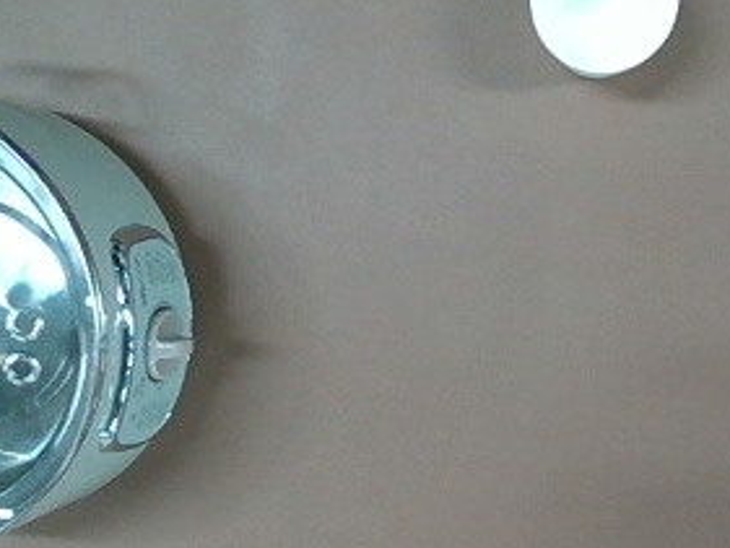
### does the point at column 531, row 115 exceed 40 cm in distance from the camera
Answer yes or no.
Yes

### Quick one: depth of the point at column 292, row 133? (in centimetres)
Roughly 64.0 cm

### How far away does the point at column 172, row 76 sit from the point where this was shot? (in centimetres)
Roughly 65.1 cm

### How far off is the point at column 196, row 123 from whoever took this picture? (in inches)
Roughly 25.6 in

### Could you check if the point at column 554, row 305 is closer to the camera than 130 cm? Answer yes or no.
Yes

